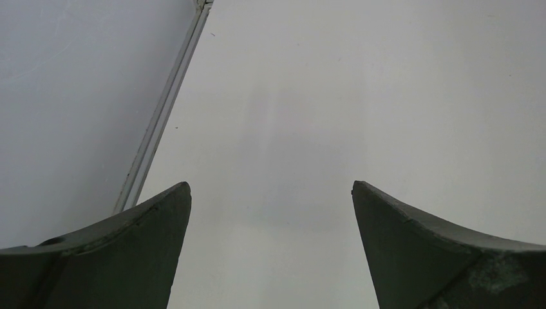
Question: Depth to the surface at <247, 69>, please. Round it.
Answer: 0.42m.

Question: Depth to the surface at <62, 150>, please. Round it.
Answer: 0.32m.

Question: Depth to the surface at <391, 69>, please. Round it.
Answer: 0.37m.

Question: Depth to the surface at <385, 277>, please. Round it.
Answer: 0.11m.

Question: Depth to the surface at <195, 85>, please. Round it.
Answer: 0.42m.

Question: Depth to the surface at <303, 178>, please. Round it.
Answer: 0.31m.

